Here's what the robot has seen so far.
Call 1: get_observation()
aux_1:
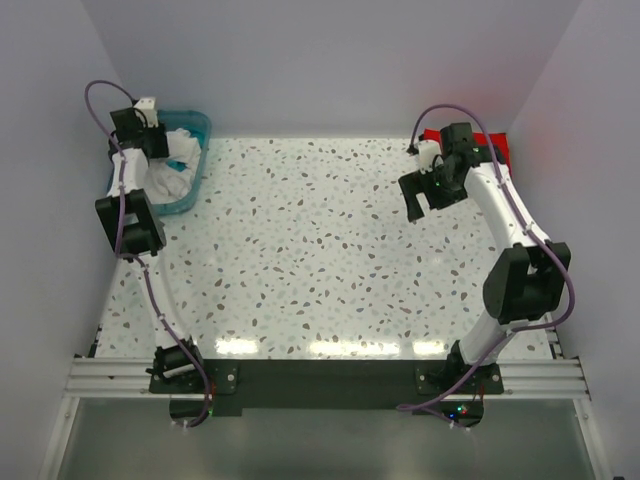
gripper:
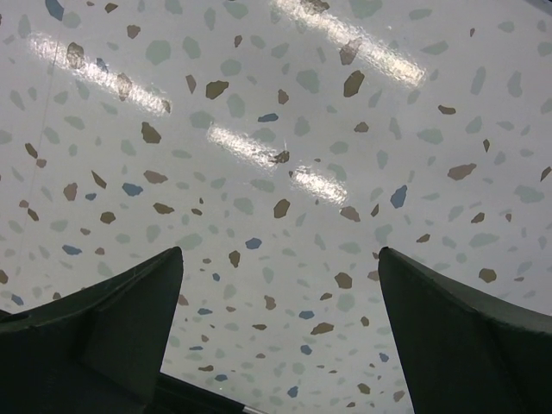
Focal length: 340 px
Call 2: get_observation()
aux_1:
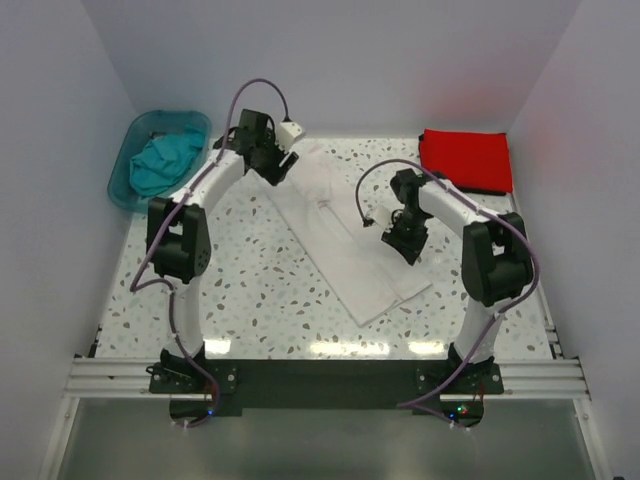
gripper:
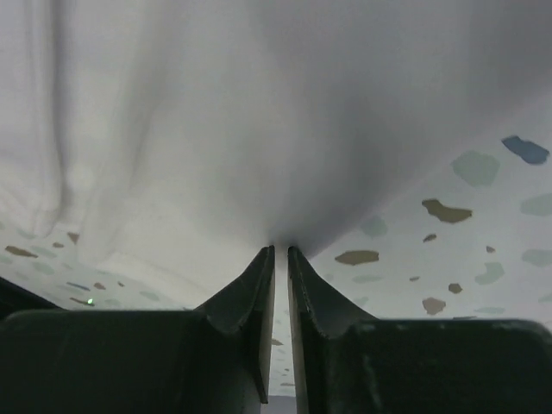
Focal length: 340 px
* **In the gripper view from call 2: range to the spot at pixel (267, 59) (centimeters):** 9.2
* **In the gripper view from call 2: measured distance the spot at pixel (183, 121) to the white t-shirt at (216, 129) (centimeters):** 1.2
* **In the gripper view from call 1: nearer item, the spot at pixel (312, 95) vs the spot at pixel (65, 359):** spot at pixel (65, 359)
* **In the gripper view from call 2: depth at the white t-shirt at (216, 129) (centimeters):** 11.4
